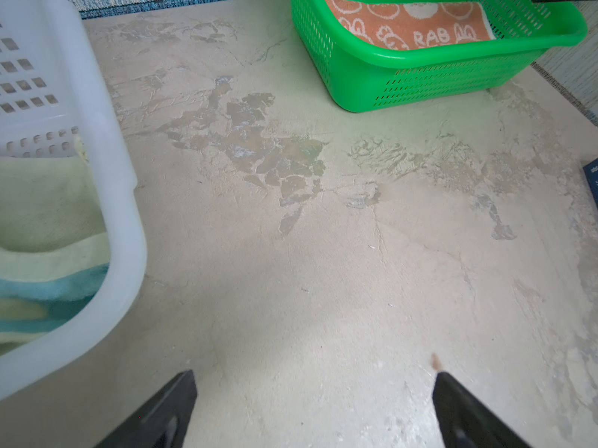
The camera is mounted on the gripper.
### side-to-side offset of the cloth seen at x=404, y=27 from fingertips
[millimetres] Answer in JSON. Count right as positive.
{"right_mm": 133}

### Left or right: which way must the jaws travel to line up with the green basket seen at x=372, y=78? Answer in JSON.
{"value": "right"}

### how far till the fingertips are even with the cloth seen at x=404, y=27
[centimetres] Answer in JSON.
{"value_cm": 36.7}

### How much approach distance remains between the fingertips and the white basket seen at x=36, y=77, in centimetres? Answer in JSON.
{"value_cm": 18.4}

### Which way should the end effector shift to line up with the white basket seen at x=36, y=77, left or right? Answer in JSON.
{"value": "left"}

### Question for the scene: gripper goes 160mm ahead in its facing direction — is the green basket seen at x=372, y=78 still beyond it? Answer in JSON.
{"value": true}

